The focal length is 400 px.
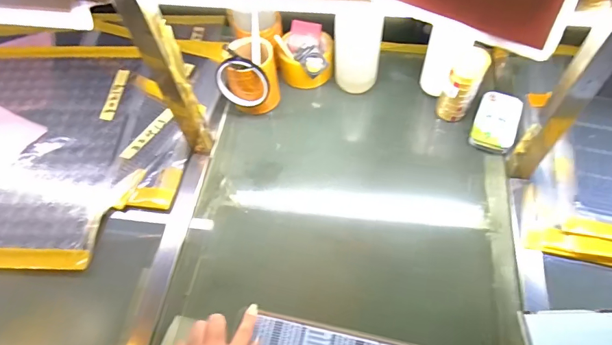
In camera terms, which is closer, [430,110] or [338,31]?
[338,31]

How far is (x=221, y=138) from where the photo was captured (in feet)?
2.226

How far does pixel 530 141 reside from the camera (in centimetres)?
55.0

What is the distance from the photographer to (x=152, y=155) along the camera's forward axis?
0.651m

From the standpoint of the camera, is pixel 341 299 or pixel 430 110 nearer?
pixel 341 299

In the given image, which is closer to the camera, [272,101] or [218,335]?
[218,335]

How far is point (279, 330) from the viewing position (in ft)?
1.656

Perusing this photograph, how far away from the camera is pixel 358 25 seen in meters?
0.622

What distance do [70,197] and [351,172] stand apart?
1.429 ft

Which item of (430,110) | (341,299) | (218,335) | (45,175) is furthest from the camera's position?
(430,110)

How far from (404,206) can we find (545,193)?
20.4cm

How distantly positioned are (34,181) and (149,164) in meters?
0.168

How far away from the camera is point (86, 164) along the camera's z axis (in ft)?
2.095

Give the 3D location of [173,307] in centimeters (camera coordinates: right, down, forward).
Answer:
(-17.6, 18.0, 53.5)

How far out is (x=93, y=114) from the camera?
0.691 metres

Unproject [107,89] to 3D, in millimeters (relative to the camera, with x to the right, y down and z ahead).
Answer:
(-358, -149, 736)

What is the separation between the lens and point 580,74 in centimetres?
42.7

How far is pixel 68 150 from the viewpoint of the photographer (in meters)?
0.650

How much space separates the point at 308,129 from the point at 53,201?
427mm

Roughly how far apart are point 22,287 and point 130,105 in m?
0.325

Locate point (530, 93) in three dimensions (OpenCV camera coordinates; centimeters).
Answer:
(38.2, -13.3, 67.2)

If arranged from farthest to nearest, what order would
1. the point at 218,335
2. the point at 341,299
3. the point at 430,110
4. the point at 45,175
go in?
the point at 430,110
the point at 45,175
the point at 341,299
the point at 218,335

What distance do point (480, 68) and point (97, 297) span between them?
0.642 meters
